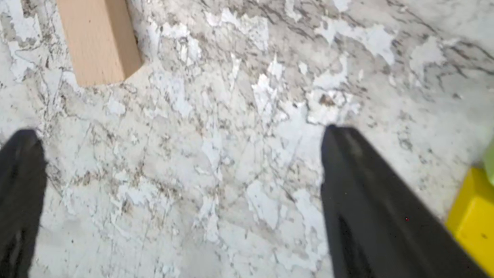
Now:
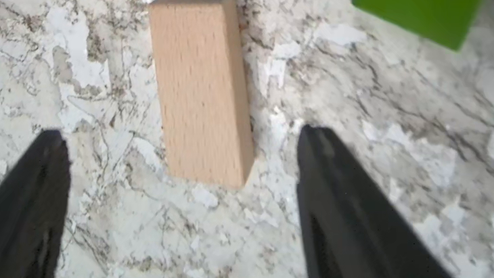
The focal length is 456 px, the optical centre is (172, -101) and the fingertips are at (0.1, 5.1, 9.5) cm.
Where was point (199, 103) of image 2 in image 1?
[86, 21]
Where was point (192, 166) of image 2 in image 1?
[91, 74]
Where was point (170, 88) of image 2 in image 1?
[68, 15]
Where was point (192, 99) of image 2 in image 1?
[82, 20]
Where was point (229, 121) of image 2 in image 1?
[107, 30]
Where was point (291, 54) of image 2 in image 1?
out of view
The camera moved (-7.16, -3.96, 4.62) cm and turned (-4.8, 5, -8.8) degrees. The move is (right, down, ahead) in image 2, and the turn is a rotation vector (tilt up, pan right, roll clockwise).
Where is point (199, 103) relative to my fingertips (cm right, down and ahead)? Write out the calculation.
Match in image 1: (86, 21)
Lens distortion: small
Without the rotation = (86, 21) rotated by (4.8, -5, 8.8) degrees = (31, -34)
Disparity in x = 31 - 199 = -168 px
Pixels from centre = 31 - 172 = -141 px
Depth = (focal length * move right - pixels from centre * move ahead) / disparity = (456 * (-7.16) - (-141) * 4.62) / (-168) = (-3264.96 - (-651.42)) / (-168) = -2613.54 / (-168) = 15.6 cm
Right of the camera ≈ 0.9 cm
Down from the camera ≈ 6.5 cm
Offset = (right, down, depth) - fingertips = (0.9, 6.5, 15.6) - (0.1, 5.1, 9.5) = (0.8, 1.4, 6.1) cm
Between the fingers? no
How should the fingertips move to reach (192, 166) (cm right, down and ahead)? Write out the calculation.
Match in image 1: (91, 74)
Lens distortion: small
Without the rotation = (91, 74) rotated by (4.8, -5, 8.8) degrees = (29, 18)
Disparity in x = 29 - 192 = -163 px
Pixels from centre = 29 - 172 = -143 px
Depth = (focal length * move right - pixels from centre * move ahead) / disparity = (456 * (-7.16) - (-143) * 4.62) / (-163) = (-3264.96 - (-660.66)) / (-163) = -2604.3 / (-163) = 16.0 cm
Right of the camera ≈ 0.7 cm
Down from the camera ≈ 8.8 cm
Offset = (right, down, depth) - fingertips = (0.7, 8.8, 16.0) - (0.1, 5.1, 9.5) = (0.6, 3.7, 6.5) cm
Between the fingers? no
